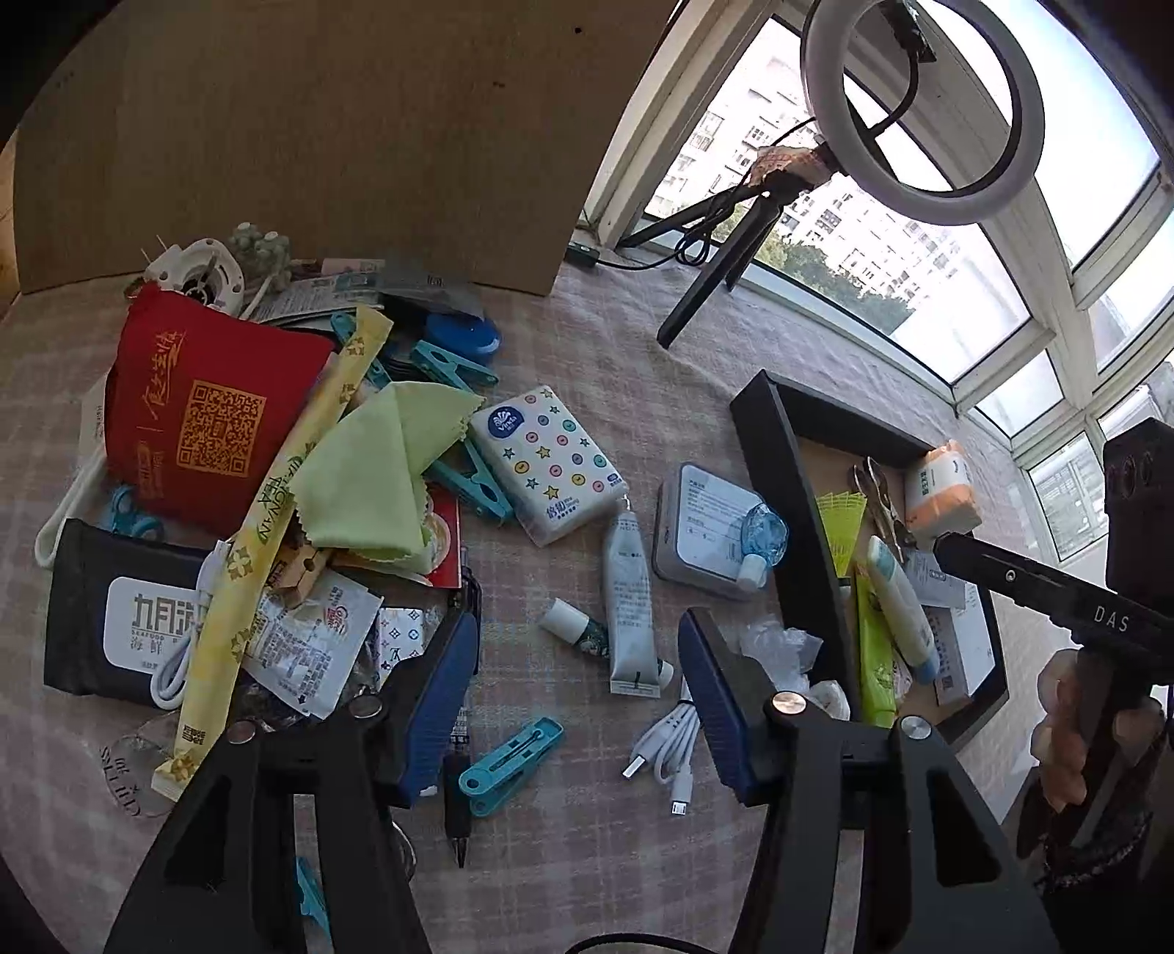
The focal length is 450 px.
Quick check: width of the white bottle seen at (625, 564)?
0.9 inches
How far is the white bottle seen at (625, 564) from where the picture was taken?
8.8 inches
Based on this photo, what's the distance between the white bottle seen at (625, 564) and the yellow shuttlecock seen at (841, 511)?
6.5 inches
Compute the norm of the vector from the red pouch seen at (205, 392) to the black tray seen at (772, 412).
13.2 inches
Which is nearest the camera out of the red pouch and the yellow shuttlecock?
the red pouch
